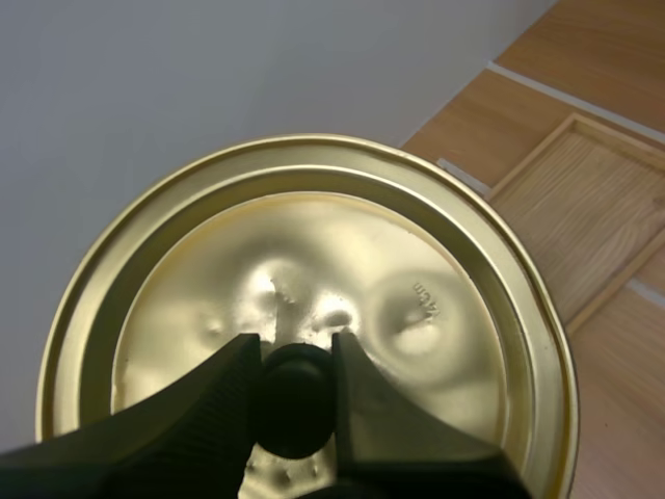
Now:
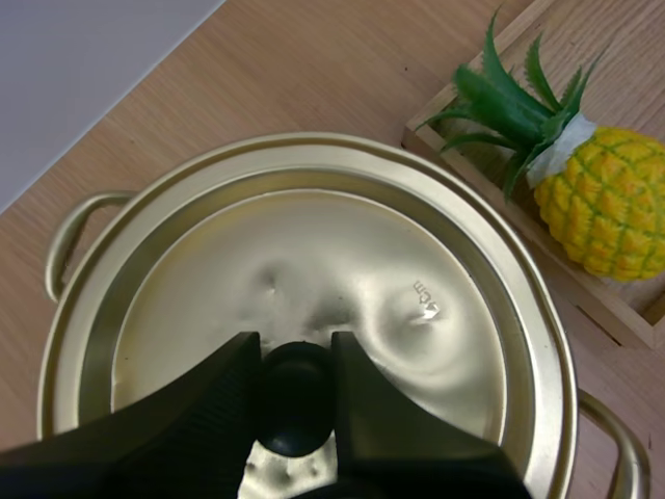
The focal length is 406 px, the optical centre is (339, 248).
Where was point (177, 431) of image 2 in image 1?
on the gripper
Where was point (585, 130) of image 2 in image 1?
hidden
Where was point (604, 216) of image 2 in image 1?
hidden
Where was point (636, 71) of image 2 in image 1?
[534, 232]
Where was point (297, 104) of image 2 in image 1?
hidden
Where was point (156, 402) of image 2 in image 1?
on the gripper
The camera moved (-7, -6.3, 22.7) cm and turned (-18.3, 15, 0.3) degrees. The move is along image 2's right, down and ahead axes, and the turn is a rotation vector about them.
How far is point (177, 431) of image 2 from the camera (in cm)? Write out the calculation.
In image 1: it moves with the camera, so can't triangulate
Estimated depth ≈ 7.0 cm
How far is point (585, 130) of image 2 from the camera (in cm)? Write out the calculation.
In image 1: hidden, so can't triangulate
Estimated depth ≈ 16.9 cm
